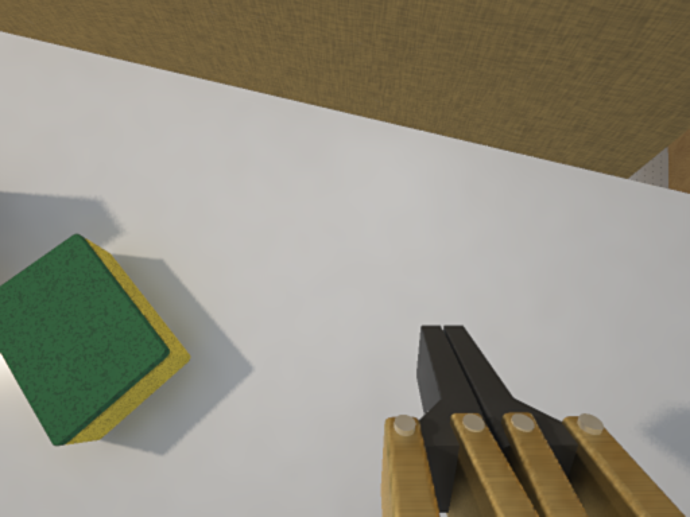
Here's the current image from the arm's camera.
What depth would a depth sensor at the camera report for the surface at (306, 364)?
A) 119 mm
B) 232 mm
B
Quick one: depth of the sponge seen at (84, 341)?
A) 110 mm
B) 206 mm
B
Need depth of the surface at (173, 125) from the camera.
A) 313 mm
B) 187 mm
A
